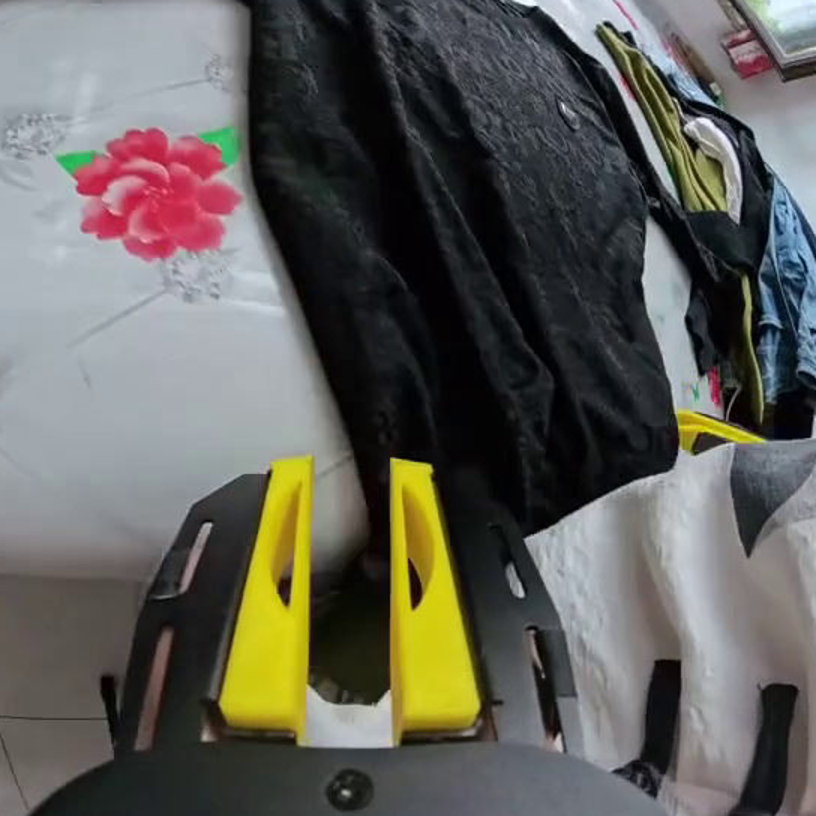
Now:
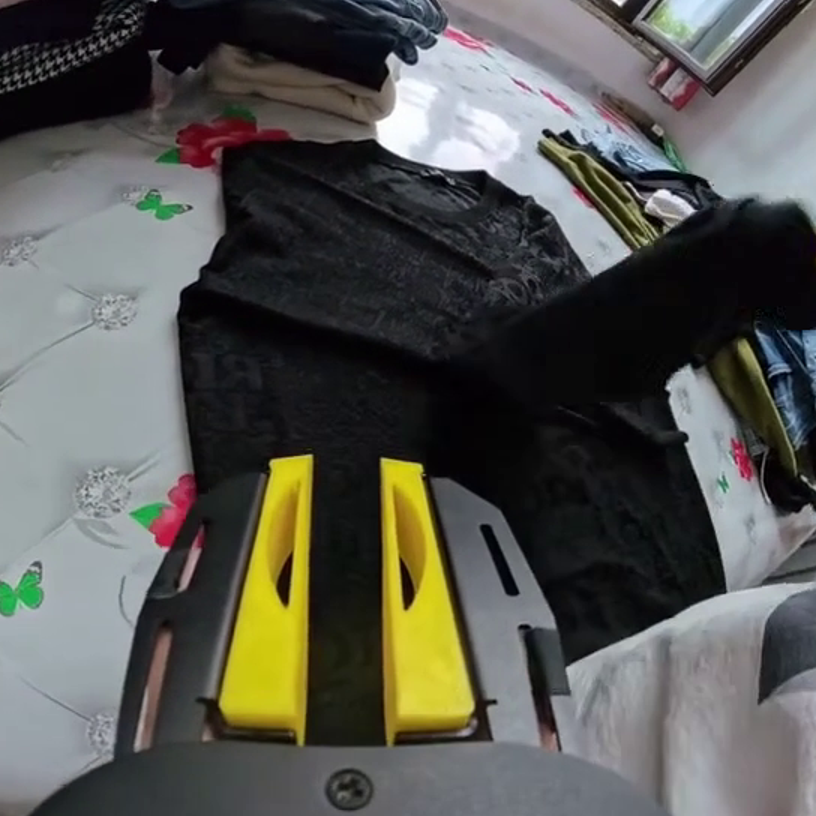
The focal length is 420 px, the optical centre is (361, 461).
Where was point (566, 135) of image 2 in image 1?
[626, 34]
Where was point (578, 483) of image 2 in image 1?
[568, 299]
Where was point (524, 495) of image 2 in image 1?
[512, 281]
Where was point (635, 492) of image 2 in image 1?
[619, 342]
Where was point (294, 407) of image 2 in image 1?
[282, 99]
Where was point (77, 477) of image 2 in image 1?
[12, 119]
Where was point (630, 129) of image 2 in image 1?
[688, 73]
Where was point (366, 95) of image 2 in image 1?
out of view
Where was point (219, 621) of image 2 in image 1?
on the gripper
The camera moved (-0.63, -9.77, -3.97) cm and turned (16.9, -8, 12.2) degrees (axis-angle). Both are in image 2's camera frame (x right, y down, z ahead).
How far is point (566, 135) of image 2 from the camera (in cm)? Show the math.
Same point in image 1: (626, 34)
Lens distortion: too large to triangulate
Depth by eye ≈ 71.3 cm
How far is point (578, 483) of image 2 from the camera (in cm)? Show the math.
Same point in image 1: (568, 299)
Lens distortion: too large to triangulate
Depth by eye ≈ 35.0 cm
